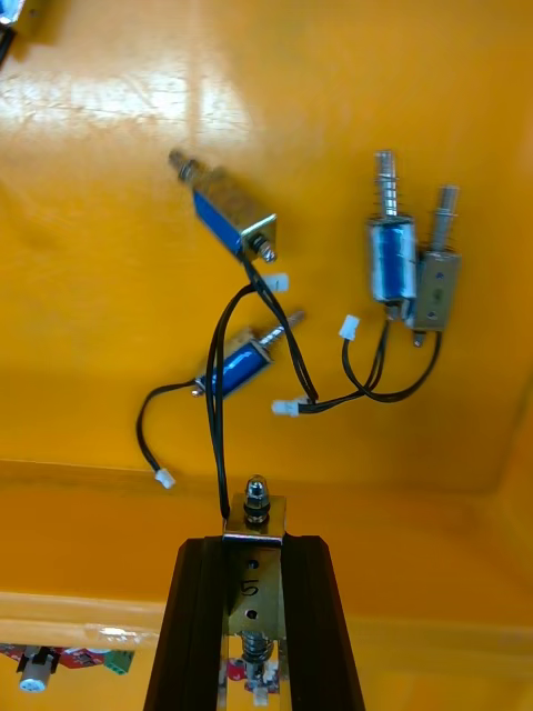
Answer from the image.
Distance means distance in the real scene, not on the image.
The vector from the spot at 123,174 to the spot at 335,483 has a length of 17 cm.
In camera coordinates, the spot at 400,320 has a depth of 18 cm.
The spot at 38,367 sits 19 cm from the camera.
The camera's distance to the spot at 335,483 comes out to 22 cm.
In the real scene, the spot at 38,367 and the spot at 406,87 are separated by 18 cm, point to point.
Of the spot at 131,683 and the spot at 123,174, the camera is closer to the spot at 123,174.
